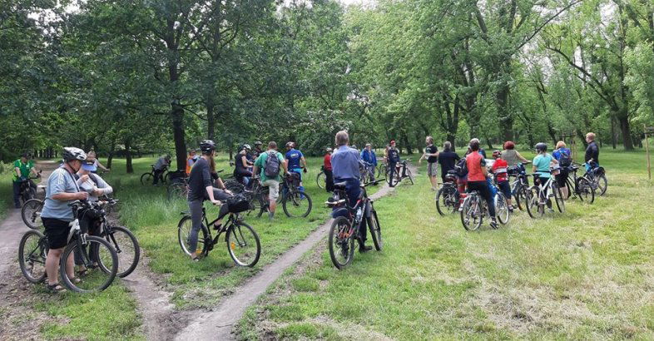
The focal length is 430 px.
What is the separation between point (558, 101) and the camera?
25141 mm

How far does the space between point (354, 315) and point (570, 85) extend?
25.7 metres

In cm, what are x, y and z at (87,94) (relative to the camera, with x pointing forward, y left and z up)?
(1305, 729, 232)

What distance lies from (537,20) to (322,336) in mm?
24940

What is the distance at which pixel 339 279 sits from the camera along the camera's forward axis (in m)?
5.61

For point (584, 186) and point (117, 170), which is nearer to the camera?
point (584, 186)

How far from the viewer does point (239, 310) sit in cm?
480

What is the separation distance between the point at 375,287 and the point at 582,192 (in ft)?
29.7

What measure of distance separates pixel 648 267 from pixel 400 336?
4050 mm

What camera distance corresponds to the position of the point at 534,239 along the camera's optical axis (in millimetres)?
7453

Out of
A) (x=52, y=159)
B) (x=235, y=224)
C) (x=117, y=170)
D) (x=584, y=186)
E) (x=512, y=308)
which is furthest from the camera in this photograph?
(x=52, y=159)

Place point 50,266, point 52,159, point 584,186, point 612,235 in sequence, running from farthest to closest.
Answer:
point 52,159
point 584,186
point 612,235
point 50,266

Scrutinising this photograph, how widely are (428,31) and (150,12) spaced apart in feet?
47.1

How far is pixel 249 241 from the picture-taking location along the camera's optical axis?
6.46 metres

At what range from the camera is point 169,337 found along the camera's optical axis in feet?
14.0

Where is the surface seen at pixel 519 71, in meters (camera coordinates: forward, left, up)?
(25.55, -11.49, 5.88)

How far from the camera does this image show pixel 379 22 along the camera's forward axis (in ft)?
97.9

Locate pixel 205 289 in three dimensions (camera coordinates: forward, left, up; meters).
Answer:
(5.53, 1.56, -1.53)

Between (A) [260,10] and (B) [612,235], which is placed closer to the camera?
(B) [612,235]

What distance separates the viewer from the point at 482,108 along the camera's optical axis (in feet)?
79.3

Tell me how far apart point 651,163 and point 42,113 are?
2741 cm

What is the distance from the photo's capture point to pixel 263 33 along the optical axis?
1669 centimetres

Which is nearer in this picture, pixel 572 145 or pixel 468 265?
pixel 468 265
